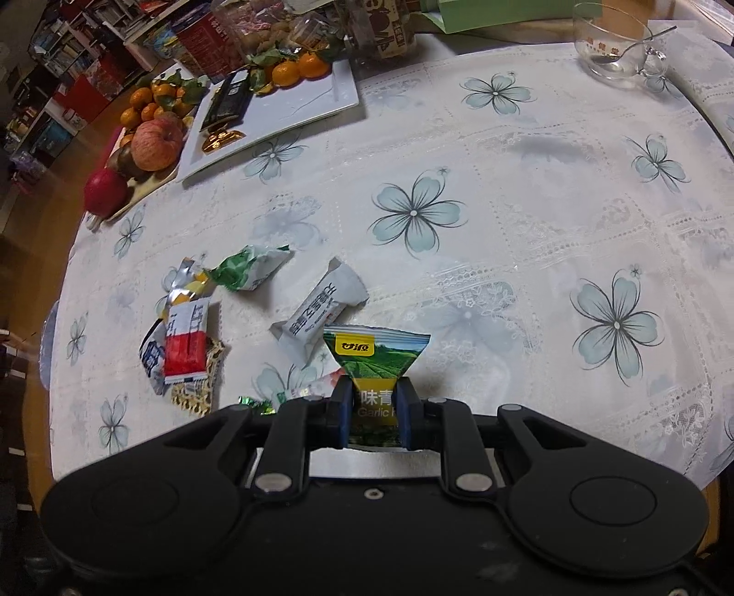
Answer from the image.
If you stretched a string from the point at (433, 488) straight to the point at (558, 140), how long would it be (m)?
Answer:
0.318
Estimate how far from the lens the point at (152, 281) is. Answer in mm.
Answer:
339
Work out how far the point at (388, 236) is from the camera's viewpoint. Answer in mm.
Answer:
272
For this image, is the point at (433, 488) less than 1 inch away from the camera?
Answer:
No
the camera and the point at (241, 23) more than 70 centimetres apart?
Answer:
No
